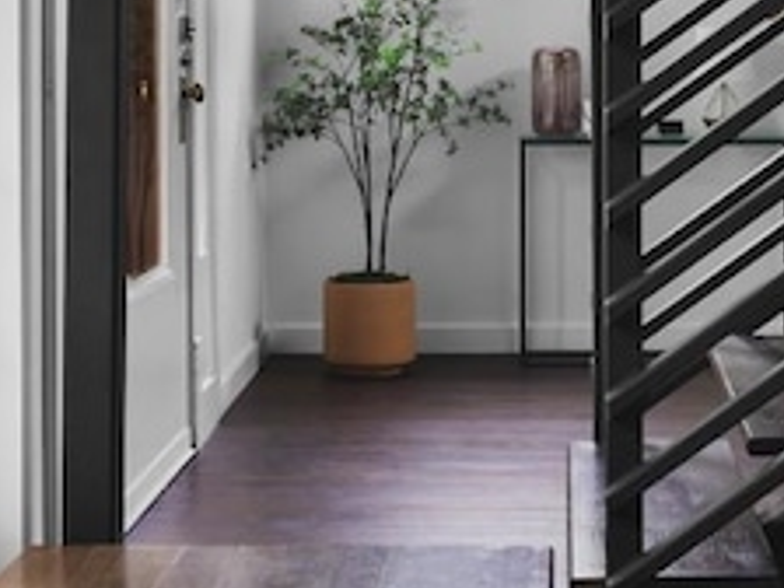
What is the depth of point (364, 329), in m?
5.875
